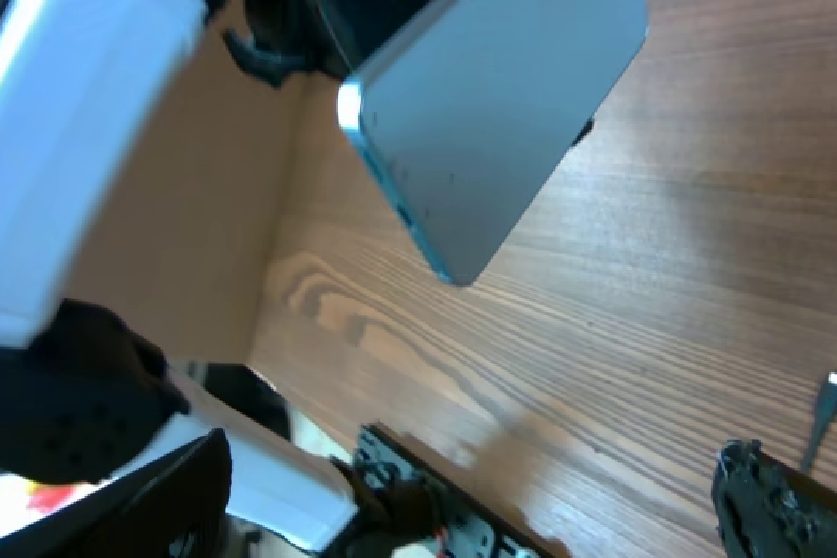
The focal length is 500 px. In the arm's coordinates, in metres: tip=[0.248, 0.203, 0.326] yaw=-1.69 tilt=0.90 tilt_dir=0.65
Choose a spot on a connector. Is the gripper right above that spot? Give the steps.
Connector: pixel (828, 394)
Spot straight below the gripper: (797, 391)
Offset right in the image ~ 0.018 m
Offset up in the image ~ -0.001 m
Image right, in the arm's axes = (cos(yaw), sin(yaw)) = (cos(-1.69), sin(-1.69)) = (-0.119, -0.993)
Image up, in the arm's axes = (-sin(yaw), cos(yaw)) = (0.993, -0.119)
Move = offset right * image right + offset up * image up = 0.018 * (-0.119, -0.993) + (-0.001) * (0.993, -0.119) = (-0.003, -0.018) m
Target = tip + move = (0.248, 0.203) + (-0.003, -0.018) = (0.245, 0.185) m
Length of the move = sqrt((-0.003)**2 + (-0.018)**2) = 0.018 m
Lined up (within 0.02 m)? 0.018 < 0.02, so yes
